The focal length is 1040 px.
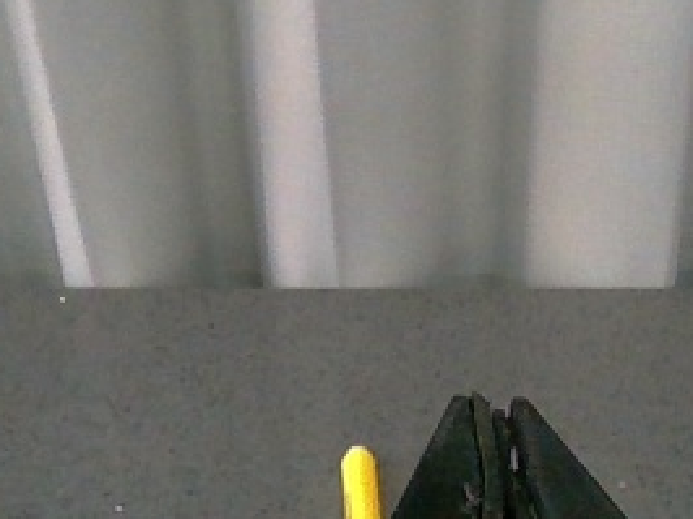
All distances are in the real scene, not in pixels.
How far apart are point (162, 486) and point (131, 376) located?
93 mm

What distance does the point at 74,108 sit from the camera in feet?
1.934

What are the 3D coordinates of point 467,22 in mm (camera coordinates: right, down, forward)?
(71, -140, 602)

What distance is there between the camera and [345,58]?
0.569 m

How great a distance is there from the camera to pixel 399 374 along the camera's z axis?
0.577 meters

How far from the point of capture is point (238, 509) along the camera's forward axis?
494 mm

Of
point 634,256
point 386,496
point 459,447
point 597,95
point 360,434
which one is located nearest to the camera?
point 459,447

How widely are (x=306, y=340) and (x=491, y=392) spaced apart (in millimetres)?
114

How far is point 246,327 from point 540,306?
17.7 centimetres

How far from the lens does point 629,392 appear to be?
21.90 inches

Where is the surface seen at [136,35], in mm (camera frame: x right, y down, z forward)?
(-119, -128, 590)

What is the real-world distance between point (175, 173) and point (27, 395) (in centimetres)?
16.4

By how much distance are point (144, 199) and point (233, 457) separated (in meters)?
0.198

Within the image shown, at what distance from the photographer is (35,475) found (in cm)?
51.9

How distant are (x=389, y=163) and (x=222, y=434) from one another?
19.3 centimetres

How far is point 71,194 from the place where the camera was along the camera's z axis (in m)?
0.618

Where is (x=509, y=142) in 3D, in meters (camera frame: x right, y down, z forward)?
(0.101, -0.073, 0.640)

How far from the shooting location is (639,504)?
1.591ft

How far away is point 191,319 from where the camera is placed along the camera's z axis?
629 mm

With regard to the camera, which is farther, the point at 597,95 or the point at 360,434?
the point at 597,95

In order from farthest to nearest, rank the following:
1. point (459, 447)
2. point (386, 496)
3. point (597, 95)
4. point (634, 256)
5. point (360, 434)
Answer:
point (634, 256)
point (597, 95)
point (360, 434)
point (386, 496)
point (459, 447)

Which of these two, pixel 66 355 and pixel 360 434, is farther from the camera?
pixel 66 355

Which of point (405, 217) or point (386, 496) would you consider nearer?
point (386, 496)
